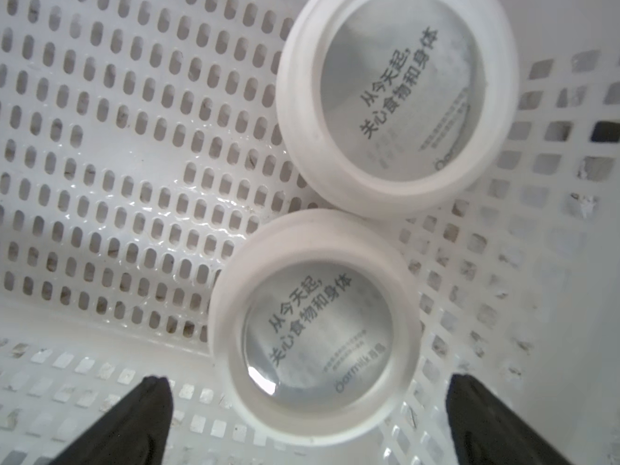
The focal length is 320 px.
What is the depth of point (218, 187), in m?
0.164
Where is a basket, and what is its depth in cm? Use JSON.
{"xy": [79, 162], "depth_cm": 15.9}
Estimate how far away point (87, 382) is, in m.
0.150
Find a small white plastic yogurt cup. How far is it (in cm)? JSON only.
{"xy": [397, 70], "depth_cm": 8.8}
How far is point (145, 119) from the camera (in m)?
0.161
